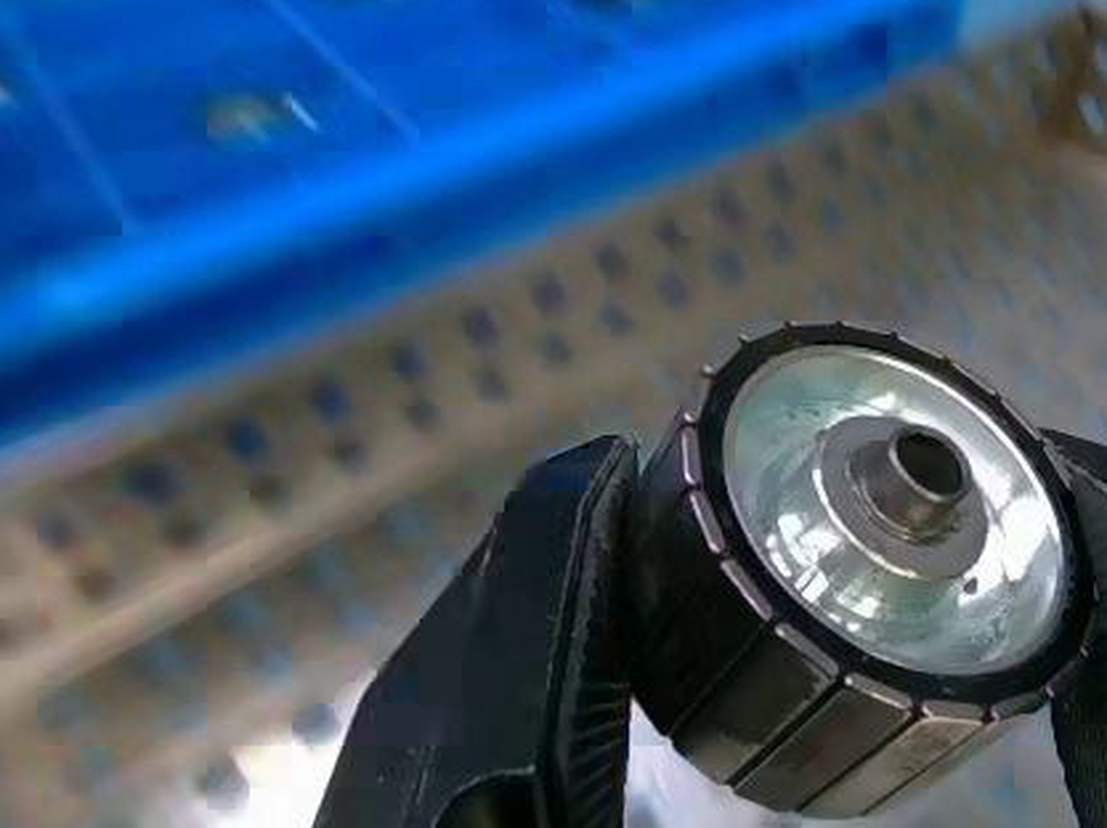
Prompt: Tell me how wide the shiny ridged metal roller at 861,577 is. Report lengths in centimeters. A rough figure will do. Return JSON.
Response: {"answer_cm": 4}

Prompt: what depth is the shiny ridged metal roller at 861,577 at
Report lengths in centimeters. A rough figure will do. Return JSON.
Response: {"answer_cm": 8}

